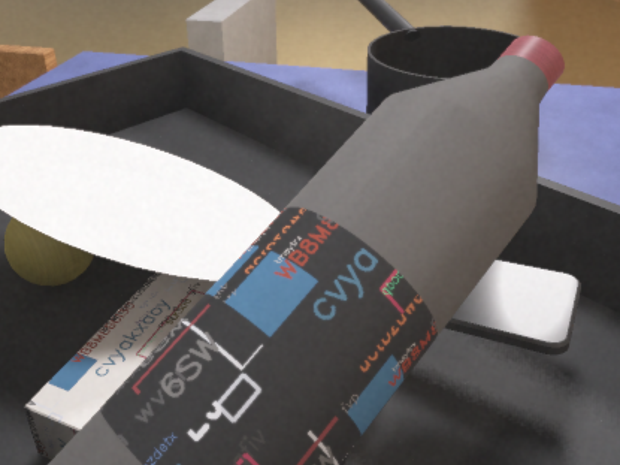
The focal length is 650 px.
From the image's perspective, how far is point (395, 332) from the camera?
0.26 m

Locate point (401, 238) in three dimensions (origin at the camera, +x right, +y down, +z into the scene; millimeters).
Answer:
(36, 2, 262)

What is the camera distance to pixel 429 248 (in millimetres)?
265

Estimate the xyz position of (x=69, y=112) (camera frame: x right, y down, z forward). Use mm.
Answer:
(-255, -126, 660)

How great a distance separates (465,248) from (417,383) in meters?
0.16

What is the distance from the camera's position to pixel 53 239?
0.44m

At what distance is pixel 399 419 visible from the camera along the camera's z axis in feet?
1.27

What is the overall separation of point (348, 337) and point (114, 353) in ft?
0.58

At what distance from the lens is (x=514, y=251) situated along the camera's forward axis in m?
0.51

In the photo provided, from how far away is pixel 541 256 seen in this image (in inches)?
19.35

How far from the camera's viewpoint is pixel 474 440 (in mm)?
376

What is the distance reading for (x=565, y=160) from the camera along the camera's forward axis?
2.154 ft

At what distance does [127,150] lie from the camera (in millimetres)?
570

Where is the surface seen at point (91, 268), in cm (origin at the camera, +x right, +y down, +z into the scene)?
(-17.2, 2.8, 50.1)
